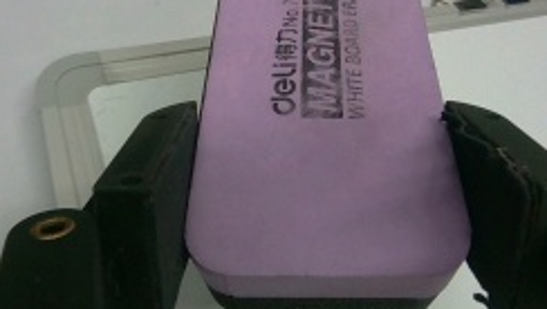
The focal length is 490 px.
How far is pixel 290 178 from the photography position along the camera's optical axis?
0.083 meters

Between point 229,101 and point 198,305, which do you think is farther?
point 198,305

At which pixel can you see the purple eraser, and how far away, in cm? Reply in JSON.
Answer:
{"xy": [321, 95], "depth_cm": 9.0}

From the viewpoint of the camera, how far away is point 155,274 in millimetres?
70

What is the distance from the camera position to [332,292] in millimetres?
80

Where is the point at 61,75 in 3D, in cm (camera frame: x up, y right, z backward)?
(3.0, -7.9, -18.0)

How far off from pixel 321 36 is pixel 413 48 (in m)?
0.019

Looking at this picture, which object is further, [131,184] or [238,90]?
[238,90]

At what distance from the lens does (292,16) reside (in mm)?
101

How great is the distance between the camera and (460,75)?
0.226 m

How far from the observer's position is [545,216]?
0.217 feet

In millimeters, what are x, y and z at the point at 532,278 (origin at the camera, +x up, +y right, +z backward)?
(-18, 37, -70)

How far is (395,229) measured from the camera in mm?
79

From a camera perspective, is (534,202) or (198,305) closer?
(534,202)

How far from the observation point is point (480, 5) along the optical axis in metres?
0.259

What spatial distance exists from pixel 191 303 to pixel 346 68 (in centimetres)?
8.7

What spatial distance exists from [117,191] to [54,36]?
6.61 inches

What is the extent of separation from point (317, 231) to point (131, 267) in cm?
2.9
